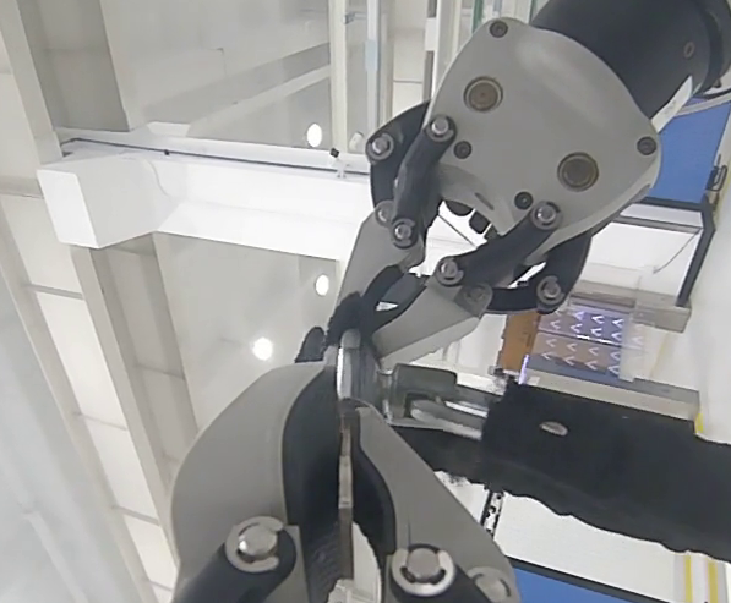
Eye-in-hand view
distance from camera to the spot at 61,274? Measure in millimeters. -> 5748
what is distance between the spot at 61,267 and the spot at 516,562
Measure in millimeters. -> 5005
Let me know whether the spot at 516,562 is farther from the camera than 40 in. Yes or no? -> yes
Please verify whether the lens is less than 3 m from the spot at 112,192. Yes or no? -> no
